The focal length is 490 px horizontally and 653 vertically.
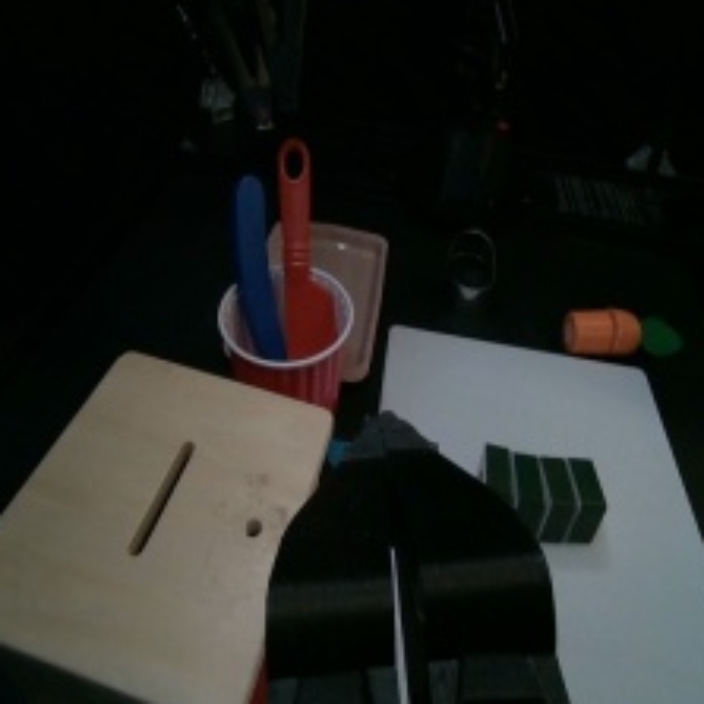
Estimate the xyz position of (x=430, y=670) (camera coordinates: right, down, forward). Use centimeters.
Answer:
(1.7, 5.0, 10.0)

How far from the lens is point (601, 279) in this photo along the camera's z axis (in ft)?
2.187

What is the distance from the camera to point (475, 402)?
0.510 m

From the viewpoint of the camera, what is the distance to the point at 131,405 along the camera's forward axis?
32.3cm

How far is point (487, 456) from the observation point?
1.321ft

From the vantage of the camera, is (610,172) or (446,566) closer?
(446,566)

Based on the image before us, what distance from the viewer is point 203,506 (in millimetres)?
279

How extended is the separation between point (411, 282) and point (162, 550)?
1.466 feet

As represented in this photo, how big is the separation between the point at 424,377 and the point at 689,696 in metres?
0.305

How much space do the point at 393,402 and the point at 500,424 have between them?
0.111 metres

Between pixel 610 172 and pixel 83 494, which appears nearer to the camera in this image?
pixel 83 494

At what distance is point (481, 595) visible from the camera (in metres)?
0.076

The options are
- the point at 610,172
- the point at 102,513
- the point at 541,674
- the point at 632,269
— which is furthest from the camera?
the point at 610,172

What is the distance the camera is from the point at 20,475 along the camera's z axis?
17.33 inches

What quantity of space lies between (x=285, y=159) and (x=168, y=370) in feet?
0.593

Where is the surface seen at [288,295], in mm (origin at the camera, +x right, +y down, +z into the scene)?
(-56, -38, 439)

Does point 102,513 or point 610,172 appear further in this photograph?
point 610,172

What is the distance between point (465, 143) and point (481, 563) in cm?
73.4

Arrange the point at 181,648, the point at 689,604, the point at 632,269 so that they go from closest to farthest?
the point at 181,648 → the point at 689,604 → the point at 632,269

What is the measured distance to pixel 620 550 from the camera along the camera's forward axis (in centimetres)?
40.6

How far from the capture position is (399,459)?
0.384 feet

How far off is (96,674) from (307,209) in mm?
305

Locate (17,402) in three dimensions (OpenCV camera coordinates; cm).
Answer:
(-33.4, 3.8, 49.3)
